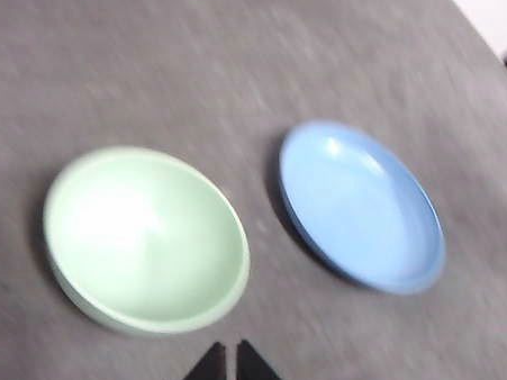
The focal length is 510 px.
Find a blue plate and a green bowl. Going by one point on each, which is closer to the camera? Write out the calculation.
Blue plate: at (356, 205), depth ~ 53.6 cm
Green bowl: at (147, 244), depth ~ 37.8 cm
Depths: 37.8 < 53.6
Closer: green bowl
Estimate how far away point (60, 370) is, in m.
0.313
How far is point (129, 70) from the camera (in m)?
0.484
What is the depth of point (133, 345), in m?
0.345
